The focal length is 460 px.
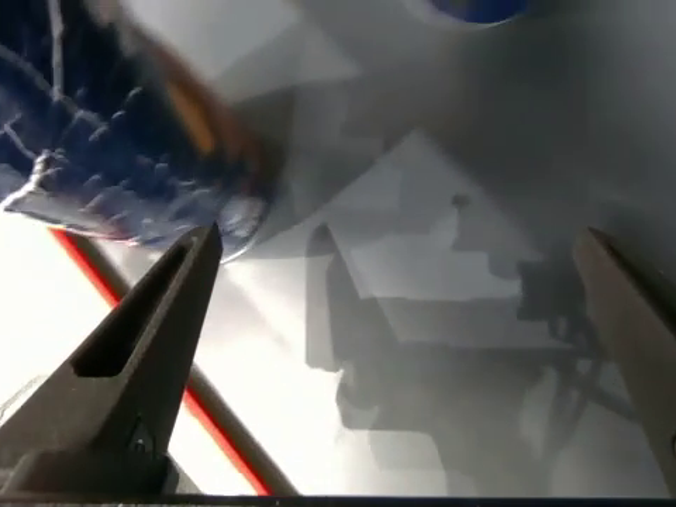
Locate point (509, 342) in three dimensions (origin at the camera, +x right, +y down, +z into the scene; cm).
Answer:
(7.4, 3.9, 19.4)

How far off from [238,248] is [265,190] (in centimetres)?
3.1

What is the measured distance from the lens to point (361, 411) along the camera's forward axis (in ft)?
0.64

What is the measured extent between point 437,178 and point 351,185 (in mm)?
40

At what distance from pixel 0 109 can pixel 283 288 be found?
0.463 feet

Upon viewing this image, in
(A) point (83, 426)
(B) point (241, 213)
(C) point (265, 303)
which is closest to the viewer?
(A) point (83, 426)

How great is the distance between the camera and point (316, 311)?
20.3 cm

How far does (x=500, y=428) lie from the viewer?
188 mm

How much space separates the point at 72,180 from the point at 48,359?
0.16 meters

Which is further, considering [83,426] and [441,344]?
[441,344]

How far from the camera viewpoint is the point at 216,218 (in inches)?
6.18

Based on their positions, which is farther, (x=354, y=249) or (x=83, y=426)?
(x=354, y=249)

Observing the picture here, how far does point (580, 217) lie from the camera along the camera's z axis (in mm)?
201

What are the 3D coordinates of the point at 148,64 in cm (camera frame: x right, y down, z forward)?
(-4.2, -4.2, 10.3)

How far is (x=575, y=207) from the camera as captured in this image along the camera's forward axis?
0.20 m

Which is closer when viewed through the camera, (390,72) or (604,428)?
(604,428)

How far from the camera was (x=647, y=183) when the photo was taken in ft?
0.66

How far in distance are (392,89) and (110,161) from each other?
0.503ft

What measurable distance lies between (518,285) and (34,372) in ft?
0.73

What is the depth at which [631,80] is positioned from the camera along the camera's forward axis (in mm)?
210

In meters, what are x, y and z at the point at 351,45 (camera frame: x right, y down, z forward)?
(0.007, -0.102, 0.225)

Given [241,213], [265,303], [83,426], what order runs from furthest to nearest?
[265,303] > [241,213] > [83,426]

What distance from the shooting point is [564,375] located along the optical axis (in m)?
0.19
